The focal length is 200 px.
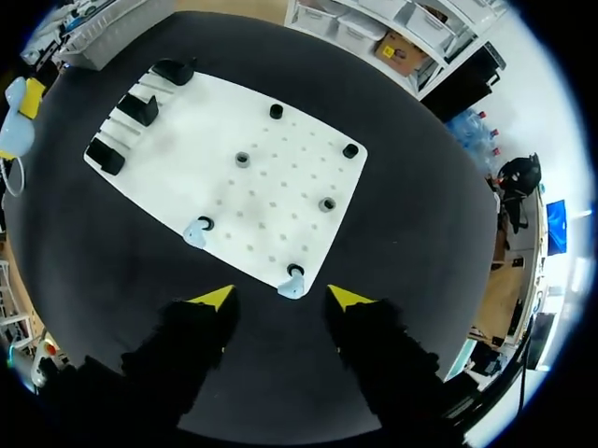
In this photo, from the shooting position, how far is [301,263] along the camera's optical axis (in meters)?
0.16

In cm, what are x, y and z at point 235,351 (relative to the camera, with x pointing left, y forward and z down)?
(4.7, 14.7, 12.3)

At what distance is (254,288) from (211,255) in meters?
0.05

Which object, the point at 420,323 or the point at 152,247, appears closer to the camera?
the point at 152,247

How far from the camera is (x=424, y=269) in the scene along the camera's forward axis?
0.18 metres

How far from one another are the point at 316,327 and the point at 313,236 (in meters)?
0.09

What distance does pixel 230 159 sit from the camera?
0.16 metres

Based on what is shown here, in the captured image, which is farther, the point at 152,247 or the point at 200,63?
the point at 200,63

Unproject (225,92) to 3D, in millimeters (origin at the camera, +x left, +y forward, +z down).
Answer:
(65, 169, -131)

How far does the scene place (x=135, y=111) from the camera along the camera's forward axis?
0.422 feet

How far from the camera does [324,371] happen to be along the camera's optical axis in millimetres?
155

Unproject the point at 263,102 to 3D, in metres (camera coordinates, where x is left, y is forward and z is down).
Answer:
(0.024, 0.174, -0.117)

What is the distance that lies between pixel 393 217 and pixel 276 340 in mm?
166

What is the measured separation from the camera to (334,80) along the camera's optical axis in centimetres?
20.0

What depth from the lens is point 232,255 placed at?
0.15 m

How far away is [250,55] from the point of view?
18.9 centimetres

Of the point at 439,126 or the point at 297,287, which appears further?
the point at 439,126

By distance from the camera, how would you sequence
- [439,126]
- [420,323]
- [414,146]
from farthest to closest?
[439,126], [414,146], [420,323]

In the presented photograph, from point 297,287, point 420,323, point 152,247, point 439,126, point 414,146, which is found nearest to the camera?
point 297,287

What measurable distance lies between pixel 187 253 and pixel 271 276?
7.5cm

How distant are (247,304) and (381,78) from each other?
1.110 feet

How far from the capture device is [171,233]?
0.497 ft

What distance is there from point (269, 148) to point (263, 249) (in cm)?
8.8
